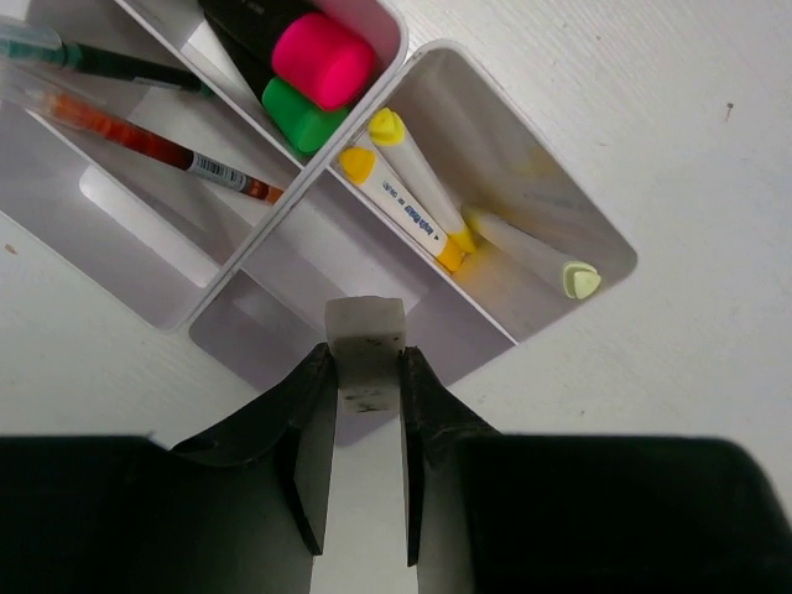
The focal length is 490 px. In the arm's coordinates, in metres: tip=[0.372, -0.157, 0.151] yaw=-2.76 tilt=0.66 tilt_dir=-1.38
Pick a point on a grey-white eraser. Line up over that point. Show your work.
Grey-white eraser: at (364, 347)
Going straight down, the gripper lands at: (369, 356)
Error right in the picture ≈ -0.003 m
Error up in the picture ≈ 0.007 m
Picture right, in the arm's axes = (cos(yaw), sin(yaw)) = (cos(-2.76), sin(-2.76)) = (-0.928, -0.372)
Picture up, in the arm's axes = (-sin(yaw), cos(yaw)) = (0.372, -0.928)
Move = error right × picture right + error up × picture up = -0.003 × (-0.928, -0.372) + 0.007 × (0.372, -0.928) = (0.005, -0.005) m
Goal = tip + move = (0.372, -0.157) + (0.005, -0.005) = (0.377, -0.162) m
Length of the move = √(0.005² + (-0.005)²) = 0.007 m
Already lined up (within 0.02 m)? 0.007 < 0.02, so yes
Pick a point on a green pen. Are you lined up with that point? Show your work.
Green pen: at (99, 60)
Going straight down, the gripper lands at: (369, 356)
Error right in the picture ≈ -0.089 m
Error up in the picture ≈ 0.094 m
Picture right, in the arm's axes = (cos(yaw), sin(yaw)) = (cos(-2.76), sin(-2.76)) = (-0.928, -0.372)
Picture up, in the arm's axes = (-sin(yaw), cos(yaw)) = (0.372, -0.928)
Move = error right × picture right + error up × picture up = -0.089 × (-0.928, -0.372) + 0.094 × (0.372, -0.928) = (0.118, -0.054) m
Goal = tip + move = (0.372, -0.157) + (0.118, -0.054) = (0.490, -0.211) m
Length of the move = √(0.118² + (-0.054)²) = 0.130 m
Lined up (within 0.02 m)? 0.130 ≥ 0.02, so no
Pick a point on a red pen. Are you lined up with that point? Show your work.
Red pen: at (161, 142)
Going straight down, the gripper lands at: (369, 356)
Error right in the picture ≈ -0.076 m
Error up in the picture ≈ 0.067 m
Picture right, in the arm's axes = (cos(yaw), sin(yaw)) = (cos(-2.76), sin(-2.76)) = (-0.928, -0.372)
Picture up, in the arm's axes = (-sin(yaw), cos(yaw)) = (0.372, -0.928)
Move = error right × picture right + error up × picture up = -0.076 × (-0.928, -0.372) + 0.067 × (0.372, -0.928) = (0.095, -0.034) m
Goal = tip + move = (0.372, -0.157) + (0.095, -0.034) = (0.467, -0.191) m
Length of the move = √(0.095² + (-0.034)²) = 0.101 m
Lined up (within 0.02 m)? 0.101 ≥ 0.02, so no
